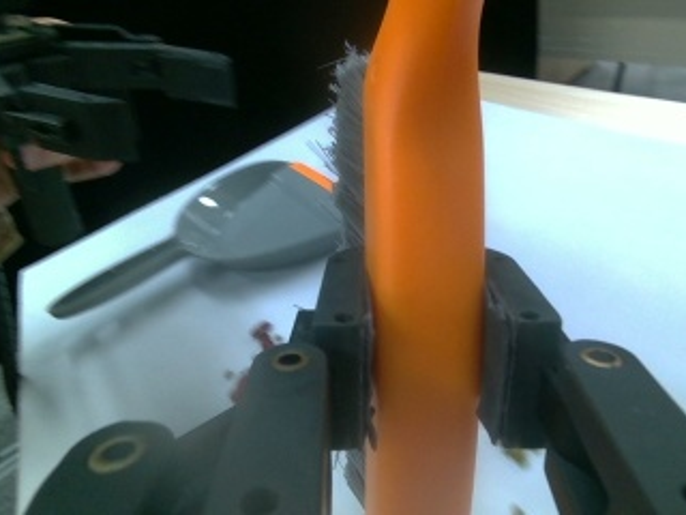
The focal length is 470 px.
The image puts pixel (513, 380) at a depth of 7.4 centimetres.
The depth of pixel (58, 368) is 36.8 centimetres.
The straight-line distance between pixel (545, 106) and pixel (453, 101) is 47.6 centimetres.
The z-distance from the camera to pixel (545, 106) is 48.6 centimetres.
